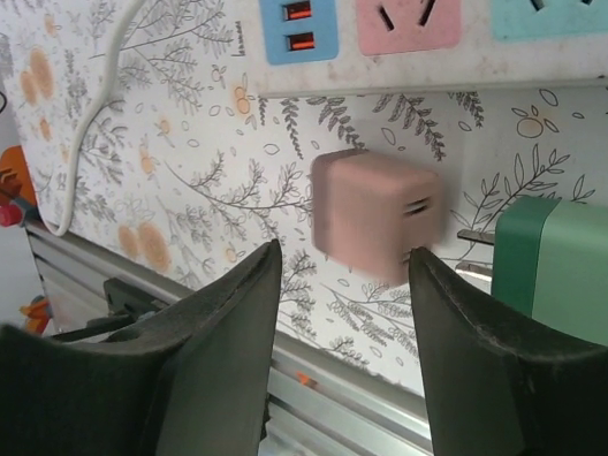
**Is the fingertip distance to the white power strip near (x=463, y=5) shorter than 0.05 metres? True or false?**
False

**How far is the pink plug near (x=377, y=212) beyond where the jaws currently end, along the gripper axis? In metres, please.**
I'd say 0.015 metres.

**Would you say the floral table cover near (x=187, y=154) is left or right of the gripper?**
Easy: left.

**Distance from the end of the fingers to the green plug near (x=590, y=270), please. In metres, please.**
Something like 0.072 metres.

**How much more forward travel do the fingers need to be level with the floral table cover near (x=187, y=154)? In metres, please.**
0.114 metres.

